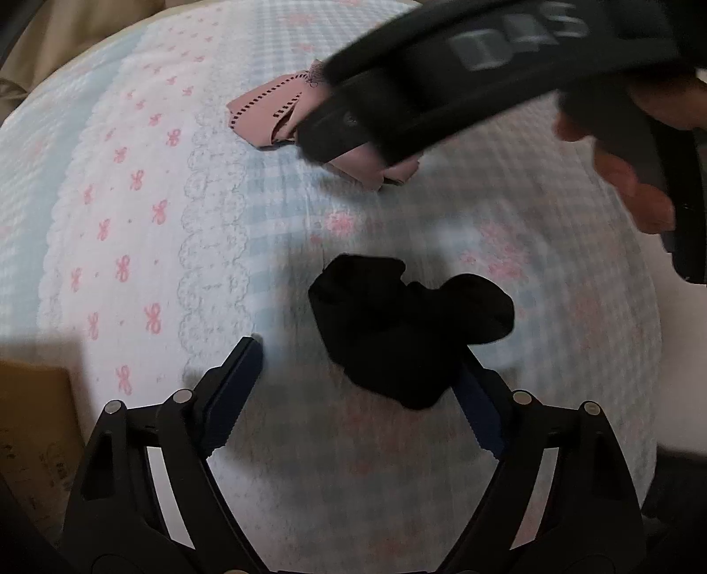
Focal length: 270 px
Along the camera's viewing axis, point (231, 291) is 12.4 cm out.
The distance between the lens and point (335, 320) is 10.8 cm.
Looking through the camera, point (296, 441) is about 10.6 cm away.
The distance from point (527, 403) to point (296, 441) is 9.8 cm.
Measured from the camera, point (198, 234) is 13.0 cm away.
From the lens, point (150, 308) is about 11.3 cm away.
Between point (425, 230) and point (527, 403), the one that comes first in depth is point (527, 403).
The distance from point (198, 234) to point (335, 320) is 8.9 cm.
